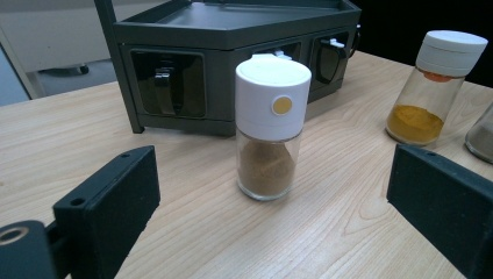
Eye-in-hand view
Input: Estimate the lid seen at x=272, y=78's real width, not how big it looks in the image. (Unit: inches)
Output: about 2.6 in
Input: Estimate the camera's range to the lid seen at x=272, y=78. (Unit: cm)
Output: about 21.8 cm
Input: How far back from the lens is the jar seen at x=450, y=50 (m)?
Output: about 0.305 m
